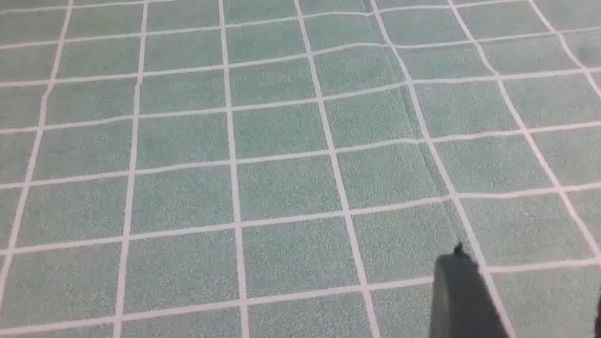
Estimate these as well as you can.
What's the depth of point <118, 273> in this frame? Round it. about 10 inches
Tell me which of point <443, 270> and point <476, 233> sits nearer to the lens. point <443, 270>
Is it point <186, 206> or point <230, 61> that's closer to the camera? point <186, 206>
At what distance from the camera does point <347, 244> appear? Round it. about 10 inches
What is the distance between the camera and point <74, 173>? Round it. about 12 inches
